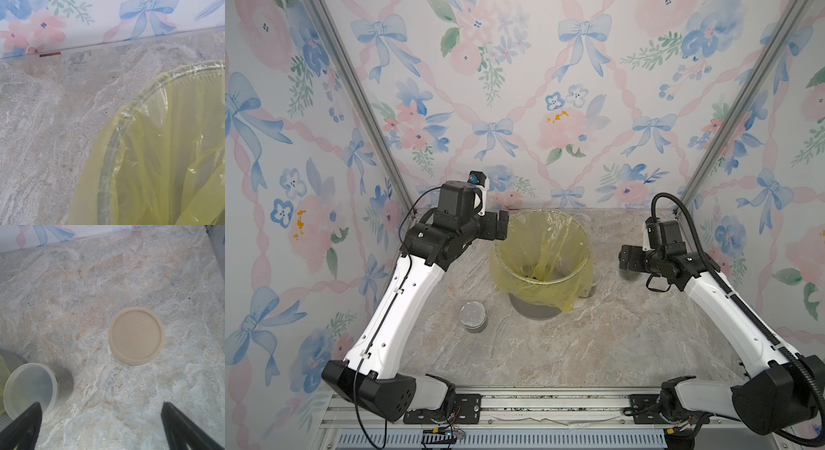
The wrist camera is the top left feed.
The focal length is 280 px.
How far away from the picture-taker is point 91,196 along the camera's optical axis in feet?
0.681

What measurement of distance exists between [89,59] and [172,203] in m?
0.346

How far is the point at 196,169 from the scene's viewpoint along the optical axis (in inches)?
12.98

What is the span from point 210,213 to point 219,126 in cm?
10.3

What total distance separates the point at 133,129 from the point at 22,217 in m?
0.292

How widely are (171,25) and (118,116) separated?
0.520m

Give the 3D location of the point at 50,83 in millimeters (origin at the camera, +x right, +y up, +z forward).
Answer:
(-132, 58, 560)

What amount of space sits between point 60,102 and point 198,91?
0.329 metres

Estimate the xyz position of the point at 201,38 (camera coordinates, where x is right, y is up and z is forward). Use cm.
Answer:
(21.2, 17.2, 68.3)

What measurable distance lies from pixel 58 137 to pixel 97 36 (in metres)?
0.252

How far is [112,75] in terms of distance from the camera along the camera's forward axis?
0.592 meters

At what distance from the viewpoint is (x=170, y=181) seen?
333mm

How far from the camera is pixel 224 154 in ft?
1.038

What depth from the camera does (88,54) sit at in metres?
0.610

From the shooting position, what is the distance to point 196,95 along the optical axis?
0.896ft

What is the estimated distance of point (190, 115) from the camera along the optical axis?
28.3cm

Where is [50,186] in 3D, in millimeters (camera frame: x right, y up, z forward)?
(-107, -112, 468)

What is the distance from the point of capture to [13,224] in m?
0.433
